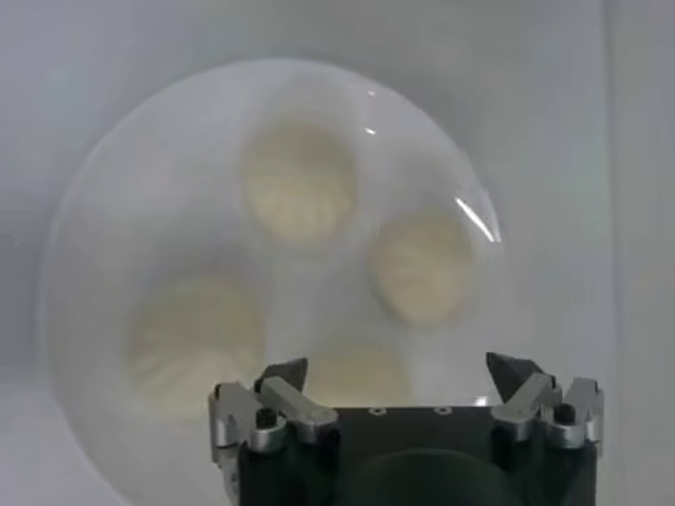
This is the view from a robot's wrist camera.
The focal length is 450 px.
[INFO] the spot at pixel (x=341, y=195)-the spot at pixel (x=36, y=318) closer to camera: The spot at pixel (x=36, y=318)
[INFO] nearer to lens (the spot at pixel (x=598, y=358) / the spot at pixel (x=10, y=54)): The spot at pixel (x=10, y=54)
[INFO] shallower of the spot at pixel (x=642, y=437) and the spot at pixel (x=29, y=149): The spot at pixel (x=29, y=149)
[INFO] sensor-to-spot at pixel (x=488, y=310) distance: 36.3 cm
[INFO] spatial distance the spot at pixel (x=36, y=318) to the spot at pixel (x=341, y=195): 19.8 cm
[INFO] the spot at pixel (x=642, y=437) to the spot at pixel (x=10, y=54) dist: 57.8 cm
